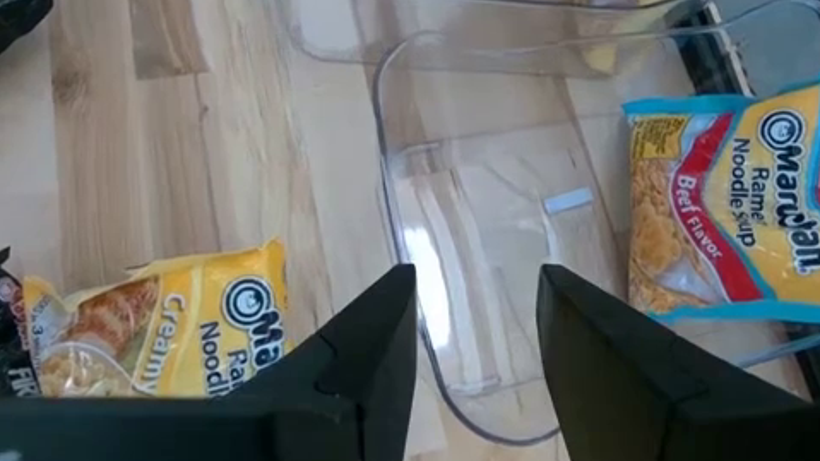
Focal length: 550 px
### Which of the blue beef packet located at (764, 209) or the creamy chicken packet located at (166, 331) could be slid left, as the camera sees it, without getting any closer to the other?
the creamy chicken packet

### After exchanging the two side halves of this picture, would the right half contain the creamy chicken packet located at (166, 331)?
yes

